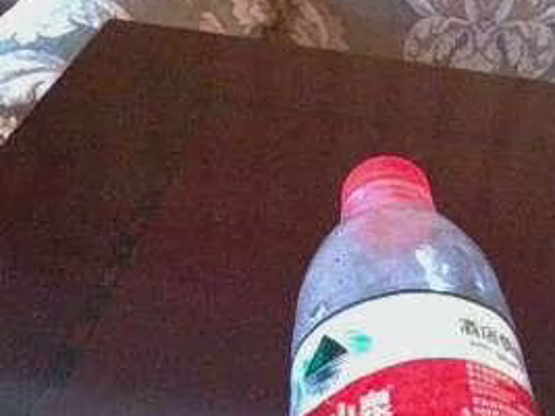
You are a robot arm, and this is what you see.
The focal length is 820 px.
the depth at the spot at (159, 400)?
~261 millimeters
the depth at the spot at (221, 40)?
~467 millimeters
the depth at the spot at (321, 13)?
~1328 millimeters
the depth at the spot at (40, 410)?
~255 millimeters
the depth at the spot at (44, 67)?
~850 millimeters
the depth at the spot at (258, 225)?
~337 millimeters
